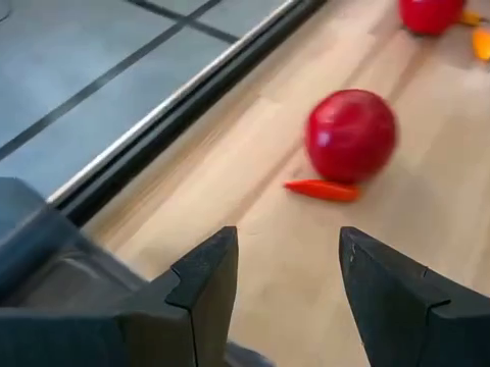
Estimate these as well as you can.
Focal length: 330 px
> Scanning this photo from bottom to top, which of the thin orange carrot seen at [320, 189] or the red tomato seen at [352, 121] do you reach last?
The red tomato
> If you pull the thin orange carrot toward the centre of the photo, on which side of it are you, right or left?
Left
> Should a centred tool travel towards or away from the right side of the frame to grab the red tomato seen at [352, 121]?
Towards
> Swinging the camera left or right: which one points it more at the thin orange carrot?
Right
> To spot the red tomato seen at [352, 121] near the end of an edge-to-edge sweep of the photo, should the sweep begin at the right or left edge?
Left
